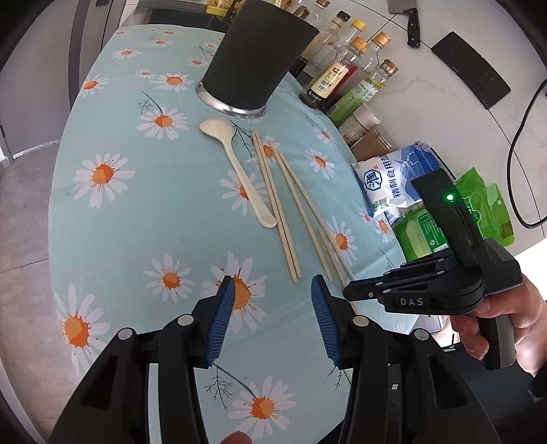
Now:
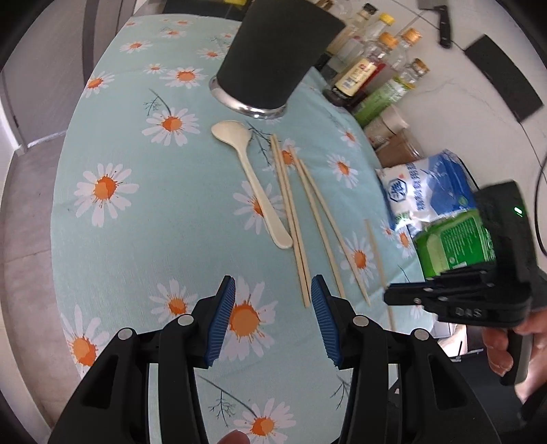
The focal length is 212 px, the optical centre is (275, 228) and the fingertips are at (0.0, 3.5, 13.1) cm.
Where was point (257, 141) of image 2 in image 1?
[240, 137]
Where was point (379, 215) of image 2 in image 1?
[357, 203]
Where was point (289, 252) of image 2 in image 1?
[274, 230]
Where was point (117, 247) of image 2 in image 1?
[114, 226]
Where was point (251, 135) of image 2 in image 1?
[235, 132]
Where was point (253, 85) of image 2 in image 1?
[237, 88]
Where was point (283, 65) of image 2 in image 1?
[263, 69]
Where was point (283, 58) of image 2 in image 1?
[263, 63]
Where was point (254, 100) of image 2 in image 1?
[236, 102]
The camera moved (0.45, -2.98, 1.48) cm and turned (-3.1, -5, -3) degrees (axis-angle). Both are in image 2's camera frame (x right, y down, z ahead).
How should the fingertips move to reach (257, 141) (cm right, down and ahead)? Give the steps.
Same point in image 1: (240, 137)
Lens distortion: too large to triangulate
Depth by eye: about 22.8 cm
Right of the camera: about -2.0 cm
Down from the camera: about -10.0 cm
From the fingertips = (right, down, depth) - fingertips = (-2.0, -10.0, 22.8) - (0.0, 3.5, 13.1) = (-2.0, -13.5, 9.7) cm
If I closed now, would that point be between the fingertips? no
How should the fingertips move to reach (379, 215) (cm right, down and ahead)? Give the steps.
Same point in image 1: (357, 203)
Lens distortion: small
Without the rotation = (357, 203) rotated by (3.1, 5, 3) degrees = (381, 195)
Parallax in y = 195 - 215 = -20 px
Pixels from centre = 195 - 228 = -33 px
Depth = (focal length * move down - pixels from centre * move ahead) / parallax = (212 * (-2.98) - (-33) * 1.48) / (-20) = (-631.76 - (-48.84)) / (-20) = -582.92 / (-20) = 29.1 cm
Right of the camera: about 15.8 cm
Down from the camera: about -2.0 cm
From the fingertips = (right, down, depth) - fingertips = (15.8, -2.0, 29.1) - (0.0, 3.5, 13.1) = (15.8, -5.5, 16.0) cm
If I closed now, would that point be between the fingertips? no
